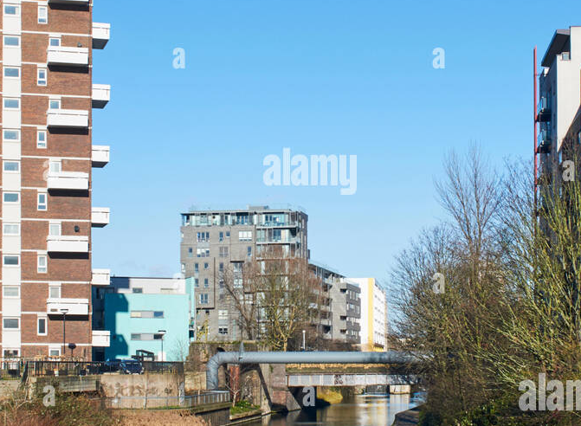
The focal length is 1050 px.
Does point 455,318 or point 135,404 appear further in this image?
point 135,404

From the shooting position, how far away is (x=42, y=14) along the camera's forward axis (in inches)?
2892

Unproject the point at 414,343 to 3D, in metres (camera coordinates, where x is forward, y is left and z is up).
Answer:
(53.89, -6.38, -6.72)

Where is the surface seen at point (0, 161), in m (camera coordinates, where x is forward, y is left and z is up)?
(72.26, 19.88, 3.53)

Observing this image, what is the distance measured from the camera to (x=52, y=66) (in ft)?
240

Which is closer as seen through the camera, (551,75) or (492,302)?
(492,302)

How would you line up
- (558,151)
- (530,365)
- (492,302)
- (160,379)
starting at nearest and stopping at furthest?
(530,365) → (492,302) → (558,151) → (160,379)

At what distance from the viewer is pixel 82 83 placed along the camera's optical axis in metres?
73.5

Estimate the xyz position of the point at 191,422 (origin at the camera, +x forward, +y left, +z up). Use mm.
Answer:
(60402, 5672, -12078)

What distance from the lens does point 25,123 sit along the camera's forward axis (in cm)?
7279

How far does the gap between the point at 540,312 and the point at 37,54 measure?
5031 centimetres

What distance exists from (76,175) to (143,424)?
22966 millimetres

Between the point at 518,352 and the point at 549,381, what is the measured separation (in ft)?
8.94

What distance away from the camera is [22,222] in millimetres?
72357

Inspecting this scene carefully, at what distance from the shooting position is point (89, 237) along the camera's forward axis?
73149 mm

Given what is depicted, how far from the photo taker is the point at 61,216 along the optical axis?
72.9 meters

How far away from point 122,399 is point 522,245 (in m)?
39.0

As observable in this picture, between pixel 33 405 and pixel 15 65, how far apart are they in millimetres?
36139

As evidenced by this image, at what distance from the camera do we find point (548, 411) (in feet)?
99.0

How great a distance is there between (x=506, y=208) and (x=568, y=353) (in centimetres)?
961

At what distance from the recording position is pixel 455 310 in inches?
1779

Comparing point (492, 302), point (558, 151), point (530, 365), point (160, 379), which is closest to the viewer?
point (530, 365)
